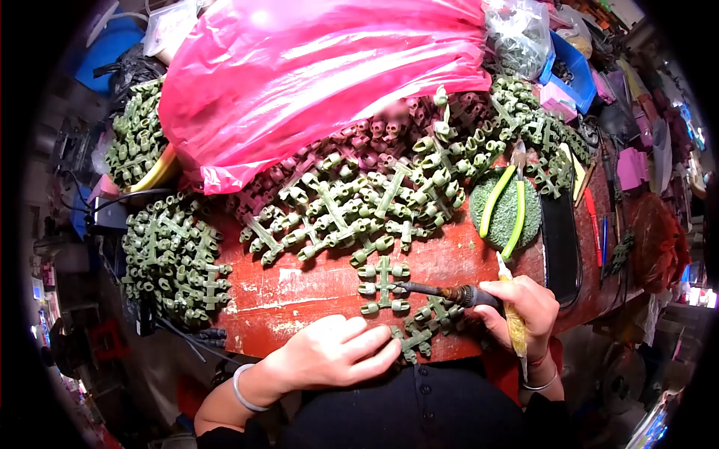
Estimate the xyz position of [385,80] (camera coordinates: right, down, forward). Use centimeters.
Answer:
(1.5, -15.8, 19.6)

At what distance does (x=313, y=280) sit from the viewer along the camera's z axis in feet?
0.86

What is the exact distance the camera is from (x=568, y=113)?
24.8 cm

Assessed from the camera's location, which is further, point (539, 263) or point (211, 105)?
point (539, 263)

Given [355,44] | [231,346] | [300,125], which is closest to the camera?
[355,44]

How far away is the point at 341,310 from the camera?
0.26 meters

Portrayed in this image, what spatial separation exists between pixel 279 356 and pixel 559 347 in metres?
0.75

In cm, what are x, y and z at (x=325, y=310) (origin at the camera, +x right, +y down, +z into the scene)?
(-5.4, 8.9, 25.9)

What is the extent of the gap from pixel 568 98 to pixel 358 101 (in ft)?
1.28

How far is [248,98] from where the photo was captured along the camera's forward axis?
168mm

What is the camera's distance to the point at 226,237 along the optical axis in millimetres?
263

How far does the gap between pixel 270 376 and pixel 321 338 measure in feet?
0.29

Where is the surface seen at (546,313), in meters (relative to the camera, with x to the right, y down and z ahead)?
(0.171, 0.076, 0.166)

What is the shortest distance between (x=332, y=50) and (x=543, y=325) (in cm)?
32.8

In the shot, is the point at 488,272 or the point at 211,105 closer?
the point at 211,105

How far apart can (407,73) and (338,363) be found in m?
0.30

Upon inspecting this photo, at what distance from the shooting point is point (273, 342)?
0.26 meters

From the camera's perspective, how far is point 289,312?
0.852 ft

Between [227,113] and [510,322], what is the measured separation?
1.152 feet

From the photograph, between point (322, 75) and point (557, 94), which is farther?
point (557, 94)

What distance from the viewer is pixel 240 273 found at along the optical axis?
262 mm

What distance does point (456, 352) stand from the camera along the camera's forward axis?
253 millimetres

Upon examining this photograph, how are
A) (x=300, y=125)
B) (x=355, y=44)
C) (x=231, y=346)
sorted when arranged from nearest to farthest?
(x=355, y=44), (x=300, y=125), (x=231, y=346)
